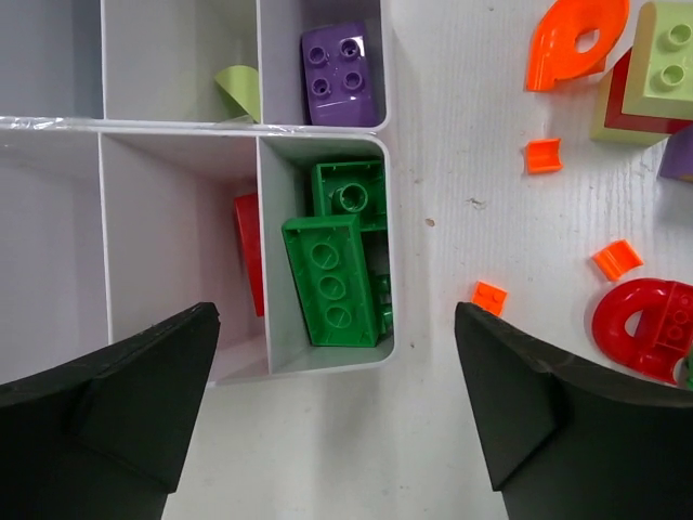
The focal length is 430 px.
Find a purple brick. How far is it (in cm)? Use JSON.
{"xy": [336, 64], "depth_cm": 20.6}
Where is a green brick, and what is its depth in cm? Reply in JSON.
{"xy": [323, 244], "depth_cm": 17.9}
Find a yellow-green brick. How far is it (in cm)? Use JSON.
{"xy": [661, 73], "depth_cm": 16.5}
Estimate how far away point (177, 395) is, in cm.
11.6
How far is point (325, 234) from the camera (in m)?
0.180
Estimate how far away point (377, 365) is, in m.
0.171
